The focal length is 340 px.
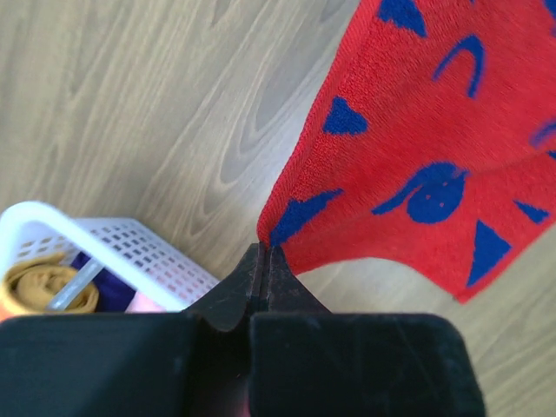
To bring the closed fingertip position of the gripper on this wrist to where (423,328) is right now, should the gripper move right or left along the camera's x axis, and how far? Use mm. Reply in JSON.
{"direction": "right", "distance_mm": 20}

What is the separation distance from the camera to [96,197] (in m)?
0.343

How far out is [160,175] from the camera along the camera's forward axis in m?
0.320

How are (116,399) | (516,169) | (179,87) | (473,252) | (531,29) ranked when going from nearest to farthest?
(116,399)
(531,29)
(516,169)
(473,252)
(179,87)

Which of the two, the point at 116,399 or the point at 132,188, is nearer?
the point at 116,399

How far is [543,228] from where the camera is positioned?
25.2cm

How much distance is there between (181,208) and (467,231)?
0.814ft

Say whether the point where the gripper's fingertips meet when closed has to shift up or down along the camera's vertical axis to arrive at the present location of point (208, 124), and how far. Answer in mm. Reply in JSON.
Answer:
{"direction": "up", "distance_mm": 93}

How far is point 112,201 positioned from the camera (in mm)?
340

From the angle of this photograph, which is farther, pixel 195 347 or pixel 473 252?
pixel 473 252

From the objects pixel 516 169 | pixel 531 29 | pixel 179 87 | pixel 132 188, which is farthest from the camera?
pixel 132 188

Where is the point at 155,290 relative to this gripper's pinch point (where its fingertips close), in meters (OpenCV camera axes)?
(-0.078, 0.036, 0.077)

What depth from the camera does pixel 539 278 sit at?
0.268 meters

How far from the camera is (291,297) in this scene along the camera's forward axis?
87 millimetres

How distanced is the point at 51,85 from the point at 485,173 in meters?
0.384

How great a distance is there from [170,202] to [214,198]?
0.046 meters

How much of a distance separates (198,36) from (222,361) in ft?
0.940

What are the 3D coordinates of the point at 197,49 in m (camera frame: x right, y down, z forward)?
(-0.068, -0.136, 0.279)

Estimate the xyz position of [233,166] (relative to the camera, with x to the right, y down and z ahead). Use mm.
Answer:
(-42, -41, 300)

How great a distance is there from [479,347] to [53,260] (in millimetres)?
375

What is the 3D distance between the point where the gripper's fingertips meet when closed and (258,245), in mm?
9

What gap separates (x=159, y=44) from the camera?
28.5 centimetres

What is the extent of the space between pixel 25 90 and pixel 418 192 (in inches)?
14.66

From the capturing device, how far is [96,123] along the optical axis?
320 mm

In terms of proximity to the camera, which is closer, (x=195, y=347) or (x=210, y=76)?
(x=195, y=347)

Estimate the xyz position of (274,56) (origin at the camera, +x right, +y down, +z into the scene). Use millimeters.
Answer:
(-4, -123, 267)

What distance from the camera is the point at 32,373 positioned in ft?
0.101
